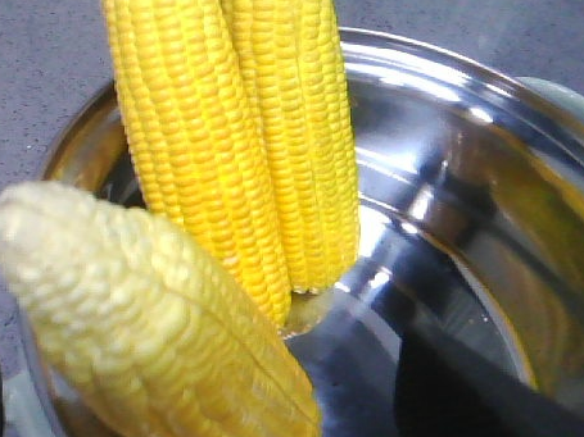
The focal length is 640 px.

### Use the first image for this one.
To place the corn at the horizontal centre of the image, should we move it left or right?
Right

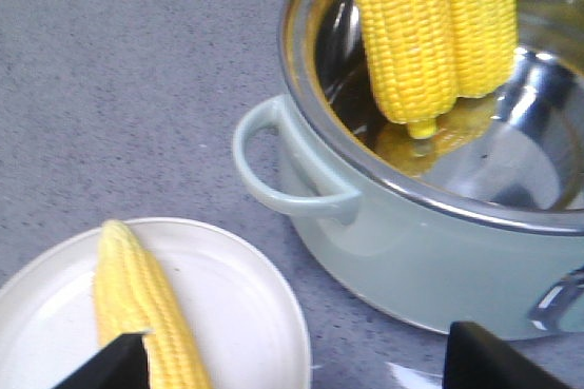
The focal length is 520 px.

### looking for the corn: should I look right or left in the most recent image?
Right

